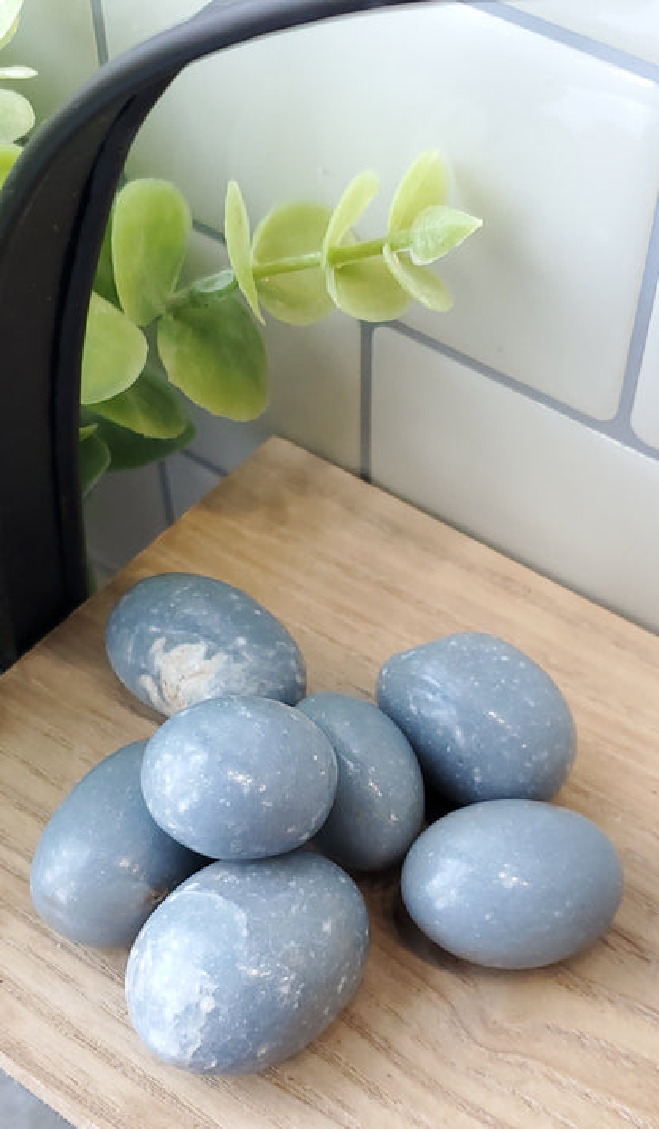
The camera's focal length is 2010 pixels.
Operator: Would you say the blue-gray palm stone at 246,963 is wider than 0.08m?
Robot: Nope
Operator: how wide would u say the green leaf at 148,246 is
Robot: ~0.020m
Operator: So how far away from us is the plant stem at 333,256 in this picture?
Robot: ~0.531m
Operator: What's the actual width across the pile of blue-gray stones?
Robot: ~0.132m
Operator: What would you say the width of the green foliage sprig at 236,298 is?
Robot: ~0.066m
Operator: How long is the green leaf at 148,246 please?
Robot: ~0.039m
